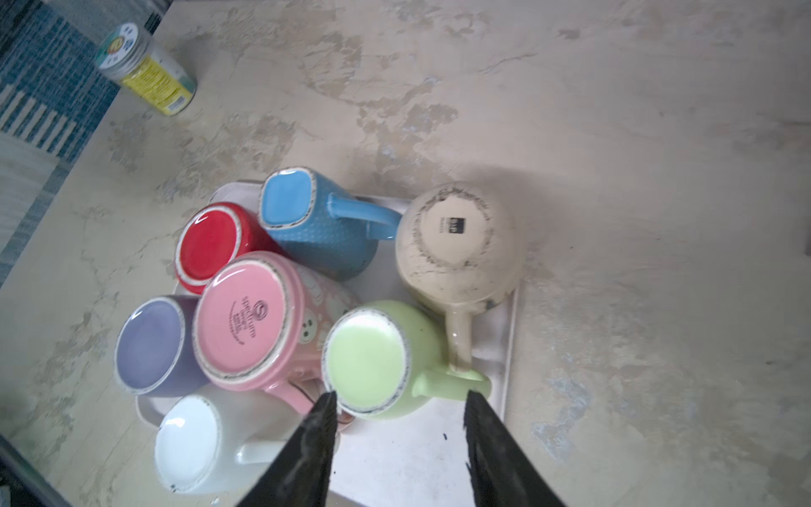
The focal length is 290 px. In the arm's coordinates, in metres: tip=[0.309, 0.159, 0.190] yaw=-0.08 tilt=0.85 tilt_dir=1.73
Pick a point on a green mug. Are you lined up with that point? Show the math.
Green mug: pixel (384, 360)
Where the gripper would land if lowered vertically: (432, 390)
Offset right in the picture ≈ -0.026 m
Offset up in the picture ≈ 0.016 m
Picture right, in the arm's axes = (cos(yaw), sin(yaw)) = (cos(-0.08), sin(-0.08)) = (0.997, -0.080)
Picture up, in the arm's axes = (-sin(yaw), cos(yaw)) = (0.080, 0.997)
Move = offset right · picture right + offset up · picture up = -0.026 · (0.997, -0.080) + 0.016 · (0.080, 0.997) = (-0.025, 0.018) m
Goal = tip + move = (0.309, 0.159) + (-0.025, 0.018) = (0.284, 0.177) m
Length of the move = √((-0.025)² + 0.018²) = 0.031 m
Lined up (within 0.02 m)? 0.031 ≥ 0.02, so no
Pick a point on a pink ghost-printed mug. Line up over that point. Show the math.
Pink ghost-printed mug: pixel (268, 307)
Where the gripper would land if lowered vertically: (432, 390)
Offset right in the picture ≈ -0.102 m
Offset up in the picture ≈ 0.046 m
Picture right, in the arm's axes = (cos(yaw), sin(yaw)) = (cos(-0.08), sin(-0.08)) = (0.997, -0.080)
Picture up, in the arm's axes = (-sin(yaw), cos(yaw)) = (0.080, 0.997)
Move = offset right · picture right + offset up · picture up = -0.102 · (0.997, -0.080) + 0.046 · (0.080, 0.997) = (-0.098, 0.054) m
Goal = tip + move = (0.309, 0.159) + (-0.098, 0.054) = (0.211, 0.213) m
Length of the move = √((-0.098)² + 0.054²) = 0.112 m
Lined up already (within 0.02 m)? 0.112 ≥ 0.02, so no
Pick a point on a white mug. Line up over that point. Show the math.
White mug: pixel (224, 434)
Where the gripper would land if lowered vertically: (432, 390)
Offset right in the picture ≈ -0.136 m
Offset up in the picture ≈ -0.027 m
Picture right, in the arm's axes = (cos(yaw), sin(yaw)) = (cos(-0.08), sin(-0.08)) = (0.997, -0.080)
Picture up, in the arm's axes = (-sin(yaw), cos(yaw)) = (0.080, 0.997)
Move = offset right · picture right + offset up · picture up = -0.136 · (0.997, -0.080) + (-0.027) · (0.080, 0.997) = (-0.138, -0.016) m
Goal = tip + move = (0.309, 0.159) + (-0.138, -0.016) = (0.171, 0.143) m
Length of the move = √((-0.138)² + (-0.016)²) = 0.139 m
Lined up already (within 0.02 m)? 0.139 ≥ 0.02, so no
